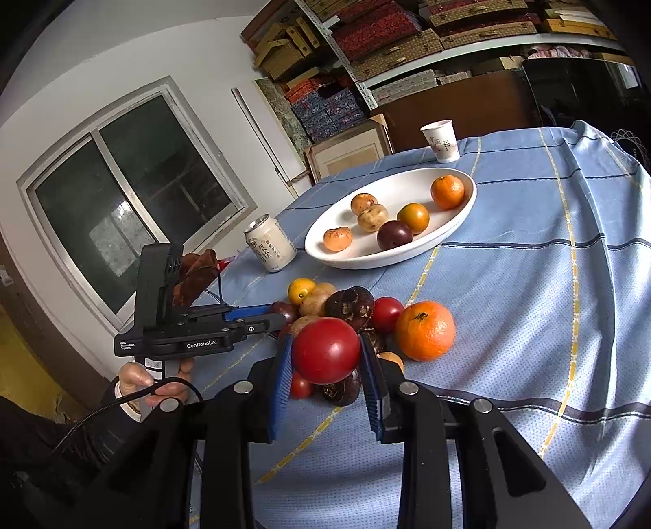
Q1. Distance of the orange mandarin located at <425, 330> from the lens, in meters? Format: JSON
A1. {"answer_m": 0.158}

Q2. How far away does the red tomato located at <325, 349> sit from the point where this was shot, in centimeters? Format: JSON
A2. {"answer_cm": 10.8}

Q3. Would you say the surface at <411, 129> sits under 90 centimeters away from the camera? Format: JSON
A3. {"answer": false}

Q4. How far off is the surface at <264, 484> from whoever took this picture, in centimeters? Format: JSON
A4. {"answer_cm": 13.5}

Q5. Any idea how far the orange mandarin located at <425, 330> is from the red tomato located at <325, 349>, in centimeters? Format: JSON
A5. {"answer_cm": 8.3}

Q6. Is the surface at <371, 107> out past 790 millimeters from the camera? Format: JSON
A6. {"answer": true}

